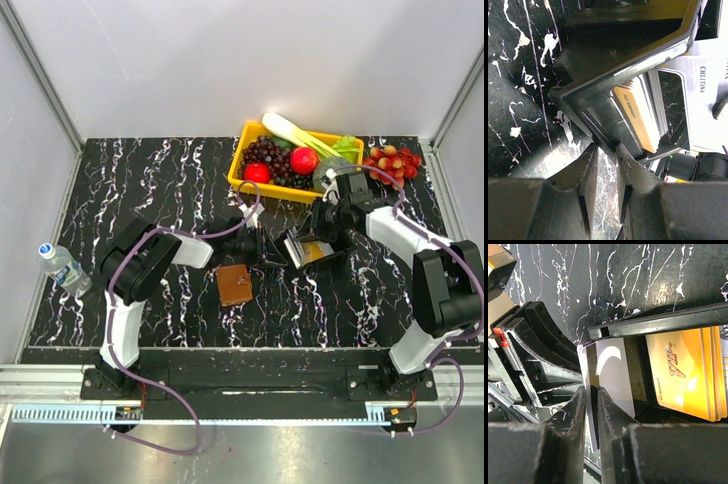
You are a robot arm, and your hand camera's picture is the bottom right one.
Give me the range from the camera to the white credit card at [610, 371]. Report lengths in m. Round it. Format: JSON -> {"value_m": 0.16}
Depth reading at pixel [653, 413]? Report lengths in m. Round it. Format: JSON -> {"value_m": 0.21}
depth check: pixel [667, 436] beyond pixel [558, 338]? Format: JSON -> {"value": false}
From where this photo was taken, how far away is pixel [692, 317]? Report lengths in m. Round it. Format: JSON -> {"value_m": 0.11}
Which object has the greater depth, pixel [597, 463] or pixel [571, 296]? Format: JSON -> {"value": "pixel [597, 463]"}
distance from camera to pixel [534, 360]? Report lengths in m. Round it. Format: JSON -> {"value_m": 0.18}
